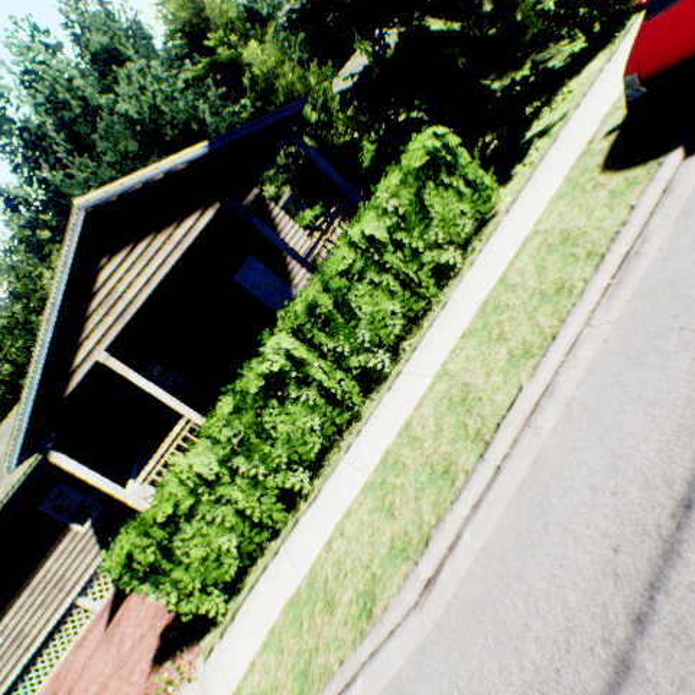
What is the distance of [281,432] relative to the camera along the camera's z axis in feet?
25.1

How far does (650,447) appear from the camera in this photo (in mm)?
3584

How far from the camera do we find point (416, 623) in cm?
421

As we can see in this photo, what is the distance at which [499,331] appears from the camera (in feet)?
20.6

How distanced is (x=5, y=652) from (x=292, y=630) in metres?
14.9

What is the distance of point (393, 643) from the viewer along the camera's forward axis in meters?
4.24

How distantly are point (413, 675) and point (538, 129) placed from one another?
36.3ft

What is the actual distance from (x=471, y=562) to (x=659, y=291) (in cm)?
323

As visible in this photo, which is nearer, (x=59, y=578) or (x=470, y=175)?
(x=470, y=175)

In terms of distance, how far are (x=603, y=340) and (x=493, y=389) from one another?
128 cm

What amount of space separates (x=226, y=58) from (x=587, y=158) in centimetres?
1652

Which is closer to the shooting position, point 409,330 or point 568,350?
point 568,350

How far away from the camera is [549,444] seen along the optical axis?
4.42 meters

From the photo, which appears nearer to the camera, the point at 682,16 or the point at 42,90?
the point at 682,16

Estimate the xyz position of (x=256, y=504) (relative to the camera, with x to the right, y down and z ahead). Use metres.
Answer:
(-1.52, 2.66, 7.55)

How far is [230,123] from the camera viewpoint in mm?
50437

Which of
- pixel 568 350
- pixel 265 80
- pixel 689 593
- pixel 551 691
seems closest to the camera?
pixel 689 593

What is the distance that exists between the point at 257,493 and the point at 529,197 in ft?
23.1

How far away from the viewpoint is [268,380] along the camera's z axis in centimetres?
792

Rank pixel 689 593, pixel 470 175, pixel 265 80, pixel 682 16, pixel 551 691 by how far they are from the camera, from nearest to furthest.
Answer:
pixel 689 593 < pixel 551 691 < pixel 682 16 < pixel 470 175 < pixel 265 80

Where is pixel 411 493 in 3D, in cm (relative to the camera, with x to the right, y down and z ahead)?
(76, 177, 544)

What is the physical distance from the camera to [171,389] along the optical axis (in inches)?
1002

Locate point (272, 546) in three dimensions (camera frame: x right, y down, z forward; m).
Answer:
(-1.30, 3.46, 7.73)
